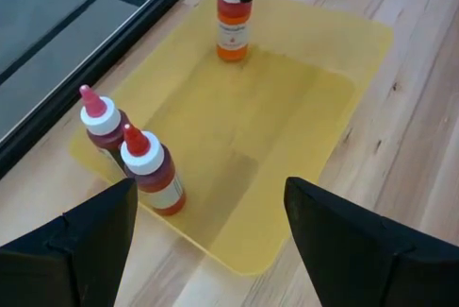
Work out how far the gripper fingertips are from the red-capped bottle near 143,152. No need to be exact.
Answer: 9 cm
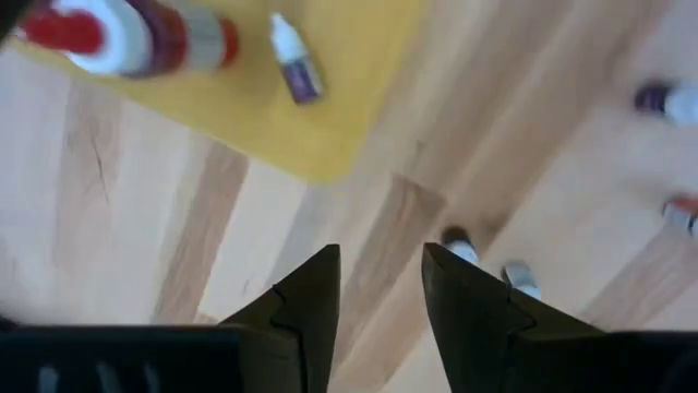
Work out how far the gripper fingertips are from the small bottle near 299,70. No need to be exact.
Answer: 13 cm
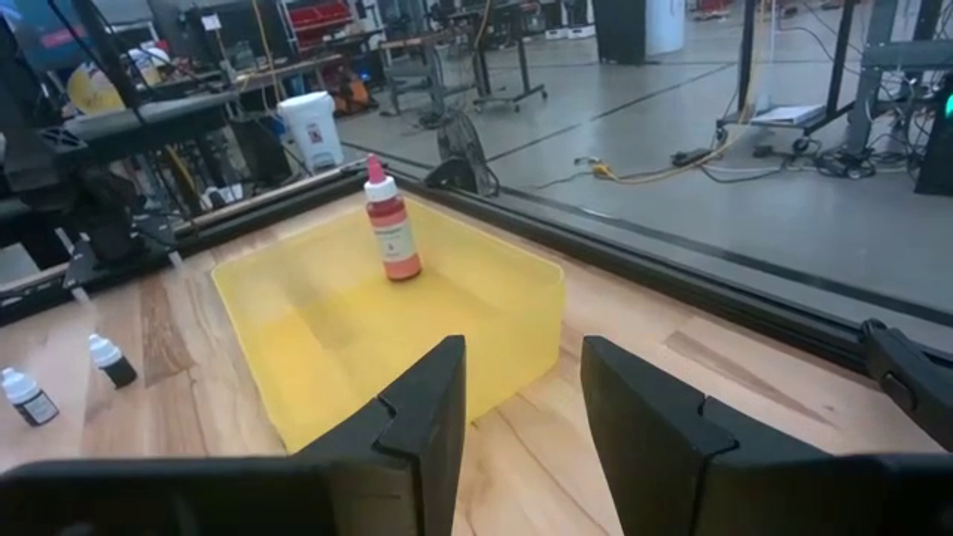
Work out how far the gripper fingertips are from the yellow tray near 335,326. No need to be exact.
Answer: 34 cm
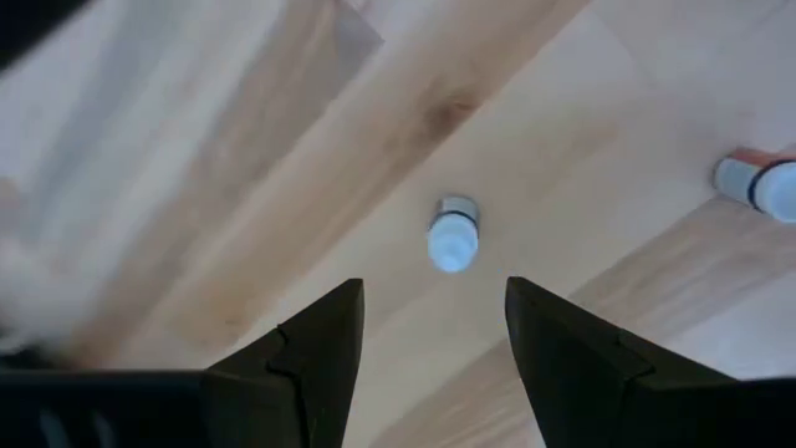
Work out how far the gripper fingertips are from the small bottle near 755,173. No need to be exact.
Answer: 12 cm
